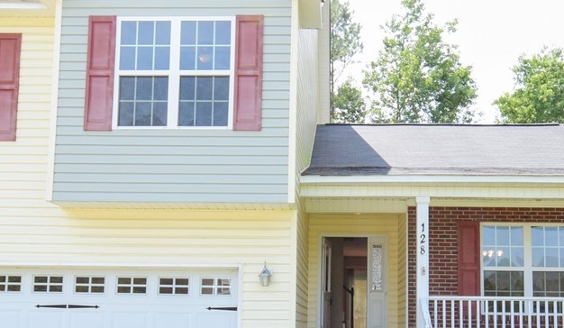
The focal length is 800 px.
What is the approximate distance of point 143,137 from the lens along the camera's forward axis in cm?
1058

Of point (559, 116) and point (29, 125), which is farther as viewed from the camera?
point (559, 116)

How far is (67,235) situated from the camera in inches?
440

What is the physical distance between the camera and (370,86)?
1430 inches

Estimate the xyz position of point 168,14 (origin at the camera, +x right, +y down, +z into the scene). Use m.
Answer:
(-1.53, -2.01, 10.85)

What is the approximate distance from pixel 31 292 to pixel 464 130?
340 inches

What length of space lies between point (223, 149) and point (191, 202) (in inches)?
31.9

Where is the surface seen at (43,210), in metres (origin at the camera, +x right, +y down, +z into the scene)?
(-3.32, 0.65, 11.23)

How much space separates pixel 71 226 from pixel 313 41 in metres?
6.35

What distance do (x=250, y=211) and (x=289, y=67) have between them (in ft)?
6.66

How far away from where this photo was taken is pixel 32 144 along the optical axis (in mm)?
11337

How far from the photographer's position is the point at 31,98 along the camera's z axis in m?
11.5

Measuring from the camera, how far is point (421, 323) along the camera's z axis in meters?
11.2

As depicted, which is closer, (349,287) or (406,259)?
(406,259)

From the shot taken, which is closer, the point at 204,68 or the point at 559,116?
the point at 204,68

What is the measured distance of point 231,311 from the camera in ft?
36.1

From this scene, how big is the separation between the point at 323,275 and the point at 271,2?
5.95 m

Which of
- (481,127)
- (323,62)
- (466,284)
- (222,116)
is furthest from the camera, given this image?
(323,62)

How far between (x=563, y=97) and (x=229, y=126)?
88.0 feet

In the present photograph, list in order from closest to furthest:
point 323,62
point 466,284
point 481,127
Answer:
point 466,284 < point 481,127 < point 323,62

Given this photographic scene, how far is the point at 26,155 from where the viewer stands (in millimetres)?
11306

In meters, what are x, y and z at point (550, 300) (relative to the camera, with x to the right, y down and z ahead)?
(3.79, 1.93, 11.23)

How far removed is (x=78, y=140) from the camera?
10640 millimetres
